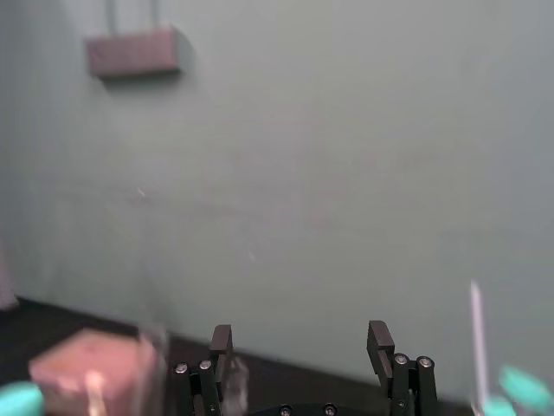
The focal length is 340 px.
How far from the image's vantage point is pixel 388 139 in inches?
26.38

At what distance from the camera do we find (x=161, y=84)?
2.701ft

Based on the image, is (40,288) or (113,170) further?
(40,288)

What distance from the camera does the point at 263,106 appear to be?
2.444 feet

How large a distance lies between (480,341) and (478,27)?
55.1 centimetres

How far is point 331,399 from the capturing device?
42.6 cm

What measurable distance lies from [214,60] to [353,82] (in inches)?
12.61

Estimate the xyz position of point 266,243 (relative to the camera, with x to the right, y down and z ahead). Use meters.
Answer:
(-0.033, 0.069, 0.797)

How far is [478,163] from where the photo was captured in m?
0.624

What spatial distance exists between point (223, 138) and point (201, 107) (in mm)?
91

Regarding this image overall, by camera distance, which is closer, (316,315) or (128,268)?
(316,315)

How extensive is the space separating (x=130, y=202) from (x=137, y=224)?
0.208 ft

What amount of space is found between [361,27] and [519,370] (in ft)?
2.405

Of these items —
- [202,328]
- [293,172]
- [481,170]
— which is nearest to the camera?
[481,170]

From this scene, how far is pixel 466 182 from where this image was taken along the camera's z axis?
0.635m

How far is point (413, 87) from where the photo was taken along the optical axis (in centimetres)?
64.1

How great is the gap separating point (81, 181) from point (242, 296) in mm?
572

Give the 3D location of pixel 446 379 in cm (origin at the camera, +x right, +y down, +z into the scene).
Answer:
(34.6, 34.6, 70.5)

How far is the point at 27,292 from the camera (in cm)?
113.5

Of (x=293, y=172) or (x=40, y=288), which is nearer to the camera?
(x=293, y=172)

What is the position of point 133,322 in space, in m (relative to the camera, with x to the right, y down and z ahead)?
(-0.429, 0.320, 0.991)

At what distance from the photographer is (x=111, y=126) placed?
2.938ft

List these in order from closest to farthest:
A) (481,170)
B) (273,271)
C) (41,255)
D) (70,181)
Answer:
(481,170) → (273,271) → (70,181) → (41,255)
